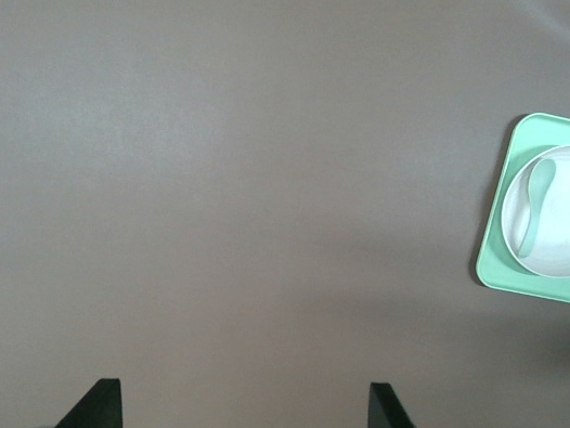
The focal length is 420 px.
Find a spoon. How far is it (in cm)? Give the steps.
Location: (542, 177)
Edge pixels: (518, 255), (547, 159)
Size in pixels = sqrt((547 - 518)**2 + (255 - 159)**2) = 100 px
Real size ~ 15.0 cm
Distance = focal length * real size / size in pixels = 420 * 15.0 / 100 = 63.0 cm
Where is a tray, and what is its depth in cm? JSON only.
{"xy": [540, 131], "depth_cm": 62.0}
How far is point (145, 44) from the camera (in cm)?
58.4
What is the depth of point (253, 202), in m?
0.621
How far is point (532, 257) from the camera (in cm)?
64.3
